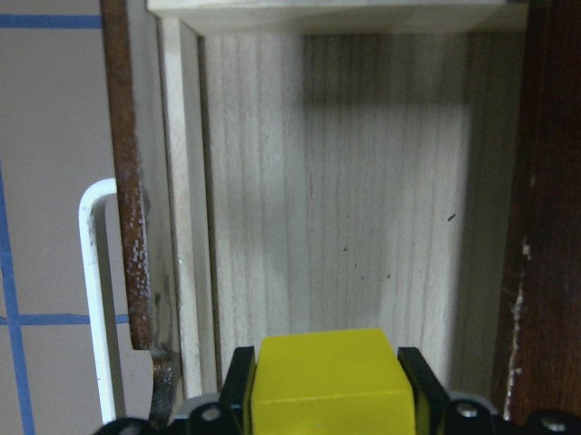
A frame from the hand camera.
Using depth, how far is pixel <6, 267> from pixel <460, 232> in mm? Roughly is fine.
353
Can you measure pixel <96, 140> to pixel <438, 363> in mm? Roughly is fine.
297
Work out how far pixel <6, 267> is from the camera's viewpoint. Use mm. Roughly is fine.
350
